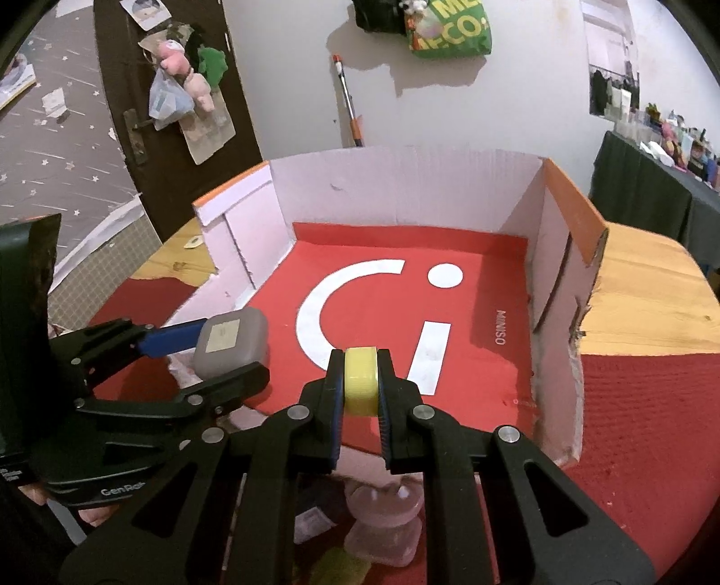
Depth to the yellow disc, please. In centimeters, please. Answer: ~9.9 cm
How wide does the yellow disc measure in centimeters? Answer: ~1.3 cm
